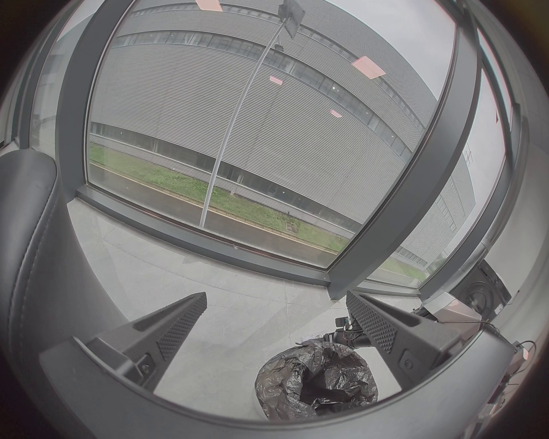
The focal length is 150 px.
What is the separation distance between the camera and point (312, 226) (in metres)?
0.639

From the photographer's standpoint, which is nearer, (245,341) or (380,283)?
(245,341)

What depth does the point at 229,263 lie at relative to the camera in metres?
0.596

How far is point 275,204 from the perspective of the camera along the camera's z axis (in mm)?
576

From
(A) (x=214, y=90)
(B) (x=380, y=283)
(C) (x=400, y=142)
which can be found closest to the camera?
(A) (x=214, y=90)

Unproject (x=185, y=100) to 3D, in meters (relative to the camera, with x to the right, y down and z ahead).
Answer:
(-0.290, -0.387, 0.358)

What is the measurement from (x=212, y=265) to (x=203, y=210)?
0.737 ft

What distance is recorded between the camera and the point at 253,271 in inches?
24.71

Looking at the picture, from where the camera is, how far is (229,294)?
0.494m

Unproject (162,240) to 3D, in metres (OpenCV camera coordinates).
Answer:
(-0.461, 0.085, 0.519)

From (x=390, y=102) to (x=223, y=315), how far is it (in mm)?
958

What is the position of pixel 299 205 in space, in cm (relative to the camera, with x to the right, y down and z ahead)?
(10.0, -5.5, 58.5)

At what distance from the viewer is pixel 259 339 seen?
0.401m

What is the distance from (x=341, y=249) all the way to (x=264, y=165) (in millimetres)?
560

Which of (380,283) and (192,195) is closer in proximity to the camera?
(192,195)

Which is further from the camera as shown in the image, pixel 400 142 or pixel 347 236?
pixel 347 236

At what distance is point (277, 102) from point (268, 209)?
38.1 cm

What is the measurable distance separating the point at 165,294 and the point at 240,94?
0.671 m

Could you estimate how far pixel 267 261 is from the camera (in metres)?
0.654

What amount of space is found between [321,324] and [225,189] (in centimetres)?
67.4

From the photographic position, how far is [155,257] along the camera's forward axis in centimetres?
45.4

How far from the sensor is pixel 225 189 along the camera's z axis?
0.531 meters

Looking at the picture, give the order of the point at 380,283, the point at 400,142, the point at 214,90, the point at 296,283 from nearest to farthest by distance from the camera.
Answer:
the point at 214,90, the point at 400,142, the point at 296,283, the point at 380,283
